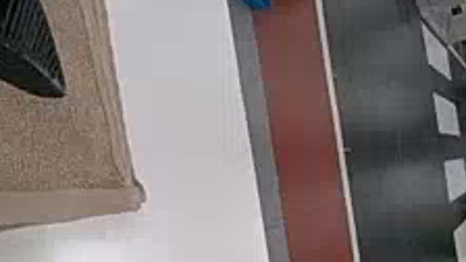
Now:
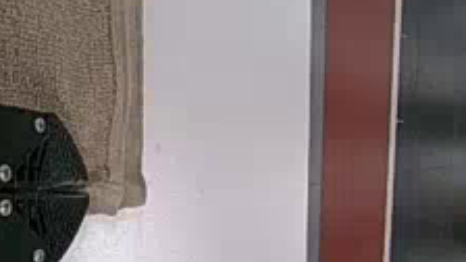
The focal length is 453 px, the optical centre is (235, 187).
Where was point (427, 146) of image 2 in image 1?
[378, 169]
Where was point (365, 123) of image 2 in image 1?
[314, 156]
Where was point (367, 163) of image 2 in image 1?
[323, 192]
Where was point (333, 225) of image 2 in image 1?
[303, 256]
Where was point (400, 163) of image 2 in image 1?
[355, 188]
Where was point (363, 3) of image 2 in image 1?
[292, 48]
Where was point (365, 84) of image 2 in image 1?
[307, 120]
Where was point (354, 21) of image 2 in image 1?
[287, 66]
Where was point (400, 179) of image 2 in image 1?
[358, 203]
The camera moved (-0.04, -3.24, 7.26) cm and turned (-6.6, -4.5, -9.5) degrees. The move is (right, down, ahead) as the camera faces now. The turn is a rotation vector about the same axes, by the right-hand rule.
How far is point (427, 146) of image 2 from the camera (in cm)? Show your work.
Same point in image 1: (378, 169)
Lens distortion: small
With the camera's turn undone = (378, 169) rotated by (6.6, 4.5, 9.5) degrees = (425, 143)
Parallax in y = 143 − 146 = -3 px, too small to triangulate
Estimated depth ≈ 334.3 cm
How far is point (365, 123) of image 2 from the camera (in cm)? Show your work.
Same point in image 1: (314, 156)
Lens distortion: small
With the camera's turn undone = (314, 156) rotated by (6.6, 4.5, 9.5) degrees = (361, 119)
Parallax in x = 361 − 365 = -4 px, too small to triangulate
Estimated depth ≈ 242.8 cm
